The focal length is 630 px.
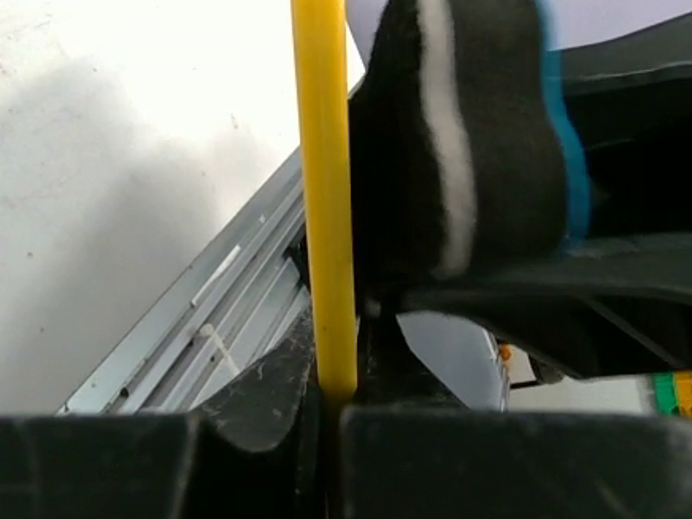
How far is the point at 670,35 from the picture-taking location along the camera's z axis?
0.103 meters

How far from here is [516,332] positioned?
0.127 meters

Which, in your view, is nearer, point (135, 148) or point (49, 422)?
point (49, 422)

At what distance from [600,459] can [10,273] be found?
325mm

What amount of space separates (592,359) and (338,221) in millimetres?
85

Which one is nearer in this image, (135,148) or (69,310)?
(69,310)

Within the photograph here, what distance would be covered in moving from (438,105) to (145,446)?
50 mm

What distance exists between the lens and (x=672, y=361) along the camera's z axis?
0.128m

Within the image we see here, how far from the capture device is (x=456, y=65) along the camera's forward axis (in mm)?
72

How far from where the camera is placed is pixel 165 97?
43.0 centimetres

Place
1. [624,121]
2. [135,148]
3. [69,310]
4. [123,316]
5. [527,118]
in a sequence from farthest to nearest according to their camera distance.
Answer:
[135,148]
[123,316]
[69,310]
[624,121]
[527,118]

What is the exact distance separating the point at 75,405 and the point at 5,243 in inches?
3.49

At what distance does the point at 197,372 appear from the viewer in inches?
16.33

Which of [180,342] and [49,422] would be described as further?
[180,342]

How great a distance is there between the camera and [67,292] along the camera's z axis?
334mm

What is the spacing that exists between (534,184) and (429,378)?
0.116 feet

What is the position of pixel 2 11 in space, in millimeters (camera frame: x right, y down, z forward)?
(-179, -129, 328)

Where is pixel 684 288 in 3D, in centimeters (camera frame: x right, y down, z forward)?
(5.3, 0.4, 9.4)

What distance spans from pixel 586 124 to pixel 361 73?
26.35 inches

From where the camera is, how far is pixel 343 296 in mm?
88

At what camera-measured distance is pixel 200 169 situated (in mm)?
451

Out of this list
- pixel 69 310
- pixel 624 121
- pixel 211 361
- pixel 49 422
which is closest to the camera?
pixel 49 422

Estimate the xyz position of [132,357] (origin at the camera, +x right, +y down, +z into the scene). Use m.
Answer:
(-0.123, 0.057, 0.367)
